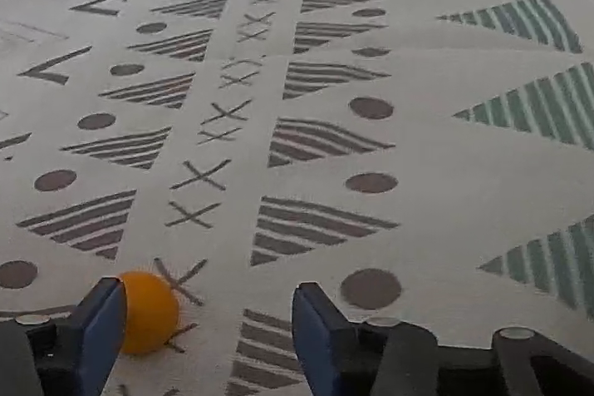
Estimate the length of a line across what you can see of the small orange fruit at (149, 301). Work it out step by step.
Real size ≈ 2.5 cm
Opposite edges: (149, 271), (151, 353)
Size in pixels = √((151 - 149)² + (353 - 271)²) = 82 px
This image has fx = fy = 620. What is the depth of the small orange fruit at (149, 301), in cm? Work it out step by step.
Depth = focal length · real size / size in pixels = 620 · 2.5 / 82 = 18.9 cm
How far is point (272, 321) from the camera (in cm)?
18.3
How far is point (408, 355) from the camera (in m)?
0.083
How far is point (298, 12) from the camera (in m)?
0.345
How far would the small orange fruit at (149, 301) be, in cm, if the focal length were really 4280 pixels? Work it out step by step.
Depth = focal length · real size / size in pixels = 4280 · 2.5 / 82 = 130.5 cm
